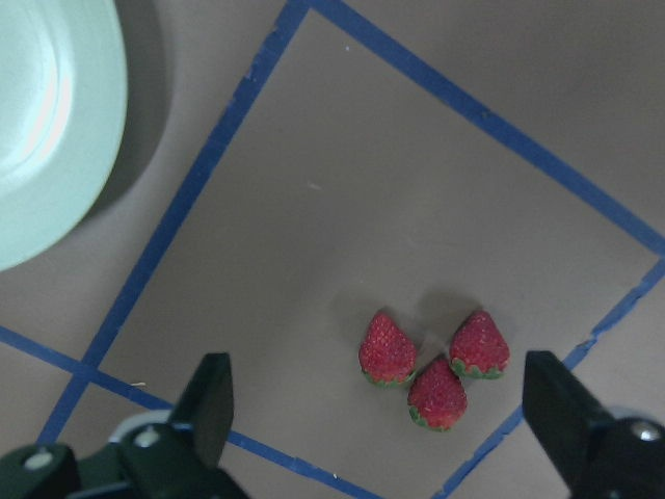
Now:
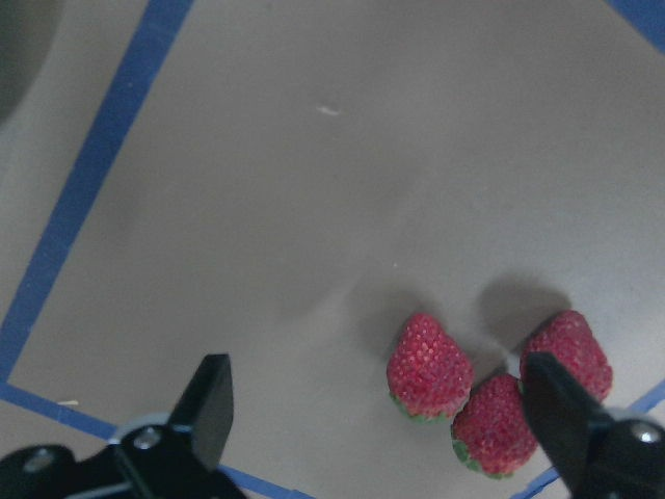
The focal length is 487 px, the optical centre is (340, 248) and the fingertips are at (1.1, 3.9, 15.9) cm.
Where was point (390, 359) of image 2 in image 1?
[361, 345]
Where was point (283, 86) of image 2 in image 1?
[288, 173]
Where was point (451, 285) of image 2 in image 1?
[399, 294]
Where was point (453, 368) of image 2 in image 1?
[401, 347]
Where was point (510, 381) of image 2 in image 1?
[445, 362]
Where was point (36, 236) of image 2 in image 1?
[132, 264]
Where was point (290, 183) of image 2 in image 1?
[292, 229]
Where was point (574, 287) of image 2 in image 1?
[482, 294]
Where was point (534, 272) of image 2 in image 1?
[455, 285]
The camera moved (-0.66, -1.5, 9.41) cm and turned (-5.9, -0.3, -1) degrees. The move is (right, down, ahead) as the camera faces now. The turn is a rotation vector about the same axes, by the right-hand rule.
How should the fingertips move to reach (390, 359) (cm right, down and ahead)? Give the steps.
In image 1: (361, 345)
Lens distortion: small
Without the rotation = (361, 345) rotated by (5.9, 0.3, 1) degrees = (362, 294)
Disparity in y = 294 - 359 = -65 px
Pixels from centre = 294 - 248 = 46 px
Depth = (focal length * move down - pixels from centre * move ahead) / disparity = (487 * (-1.5) - 46 * 9.41) / (-65) = (-730.5 - 432.86) / (-65) = -1163.36 / (-65) = 17.9 cm
Right of the camera = (x - centre x) * depth / focal length = (390 - 340) * 17.9 / 487 = 1.8 cm
Down from the camera = (y - centre y) * depth / focal length = (359 - 248) * 17.9 / 487 = 4.1 cm
From the fingertips = (right, down, depth) - fingertips = (1.8, 4.1, 17.9) - (1.1, 3.9, 15.9) = (0.7, 0.2, 2.0) cm
Between the fingers? no
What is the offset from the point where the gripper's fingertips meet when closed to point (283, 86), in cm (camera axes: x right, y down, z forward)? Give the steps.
In image 1: (288, 173)
Lens distortion: small
Without the rotation = (288, 173) rotated by (5.9, 0.3, 1) degrees = (291, 120)
Disparity in y = 120 - 86 = 34 px
Pixels from centre = 120 - 248 = -128 px
Depth = (focal length * move down - pixels from centre * move ahead) / disparity = (487 * (-1.5) - (-128) * 9.41) / 34 = (-730.5 - (-1204.48)) / 34 = 473.98 / 34 = 13.9 cm
Right of the camera = (x - centre x) * depth / focal length = (283 - 340) * 13.9 / 487 = -1.6 cm
Down from the camera = (y - centre y) * depth / focal length = (86 - 248) * 13.9 / 487 = -4.6 cm
From the fingertips = (right, down, depth) - fingertips = (-1.6, -4.6, 13.9) - (1.1, 3.9, 15.9) = (-2.7, -8.5, -2.0) cm
Between the fingers? no
